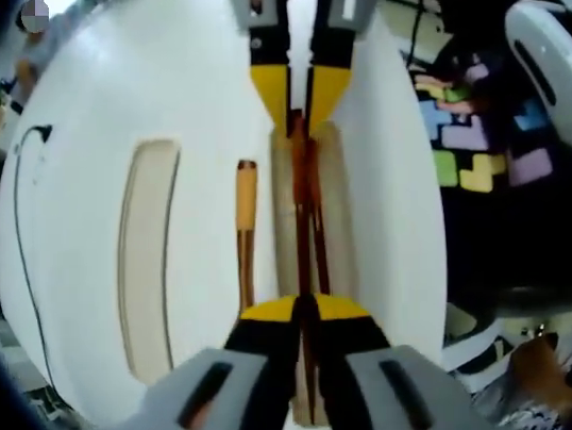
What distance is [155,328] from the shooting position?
153mm

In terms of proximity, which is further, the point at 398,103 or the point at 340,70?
the point at 398,103

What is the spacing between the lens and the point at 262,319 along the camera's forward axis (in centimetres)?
8.5

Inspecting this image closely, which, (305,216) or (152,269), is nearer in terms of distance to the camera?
(305,216)

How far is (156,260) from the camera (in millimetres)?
164

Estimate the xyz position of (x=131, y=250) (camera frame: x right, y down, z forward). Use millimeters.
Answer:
(-142, 35, 166)

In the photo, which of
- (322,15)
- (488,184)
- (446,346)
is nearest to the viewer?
(322,15)

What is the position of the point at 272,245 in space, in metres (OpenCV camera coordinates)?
(-0.010, 0.022, 0.162)

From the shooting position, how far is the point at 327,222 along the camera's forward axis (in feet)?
0.533

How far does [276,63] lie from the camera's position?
0.099 metres

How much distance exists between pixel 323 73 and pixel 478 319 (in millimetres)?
442

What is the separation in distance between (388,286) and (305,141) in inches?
4.86

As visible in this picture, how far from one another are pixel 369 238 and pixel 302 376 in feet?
0.394

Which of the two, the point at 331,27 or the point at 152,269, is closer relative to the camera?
the point at 331,27

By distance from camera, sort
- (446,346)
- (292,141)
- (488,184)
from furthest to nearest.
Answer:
(446,346)
(488,184)
(292,141)

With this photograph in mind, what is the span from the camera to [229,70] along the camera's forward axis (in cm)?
19.5

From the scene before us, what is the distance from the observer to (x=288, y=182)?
0.170 m

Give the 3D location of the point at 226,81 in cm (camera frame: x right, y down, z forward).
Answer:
(-6.4, -13.4, 19.2)

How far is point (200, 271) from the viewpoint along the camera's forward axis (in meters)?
0.161

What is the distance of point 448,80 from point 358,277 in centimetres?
29.5

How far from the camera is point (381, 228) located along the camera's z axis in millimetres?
160

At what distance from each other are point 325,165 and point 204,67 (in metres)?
0.180

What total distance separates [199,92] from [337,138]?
0.149 meters
